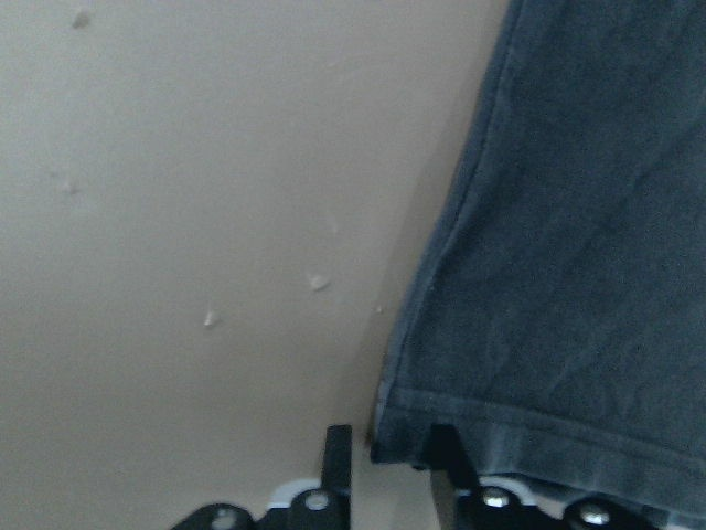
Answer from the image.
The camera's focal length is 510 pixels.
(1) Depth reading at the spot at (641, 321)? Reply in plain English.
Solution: The distance from the camera to the spot at (641, 321) is 0.164 m.
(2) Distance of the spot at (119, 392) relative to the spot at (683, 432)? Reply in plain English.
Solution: A string stretched from the spot at (683, 432) to the spot at (119, 392) would measure 0.176 m.
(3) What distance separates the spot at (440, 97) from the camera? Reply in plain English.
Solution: The camera is separated from the spot at (440, 97) by 0.150 m.
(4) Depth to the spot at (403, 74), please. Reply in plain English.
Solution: In this image, the depth of the spot at (403, 74) is roughly 0.147 m.
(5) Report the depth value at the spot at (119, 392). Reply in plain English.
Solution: Along the camera's viewing axis, the spot at (119, 392) is 0.142 m out.
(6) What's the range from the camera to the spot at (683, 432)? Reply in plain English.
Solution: From where the picture was taken, the spot at (683, 432) is about 0.168 m away.
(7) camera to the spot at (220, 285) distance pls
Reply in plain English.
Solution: The z-distance from the camera to the spot at (220, 285) is 0.144 m.
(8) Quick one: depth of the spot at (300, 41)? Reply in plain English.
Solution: The photo places the spot at (300, 41) at a depth of 0.140 m.
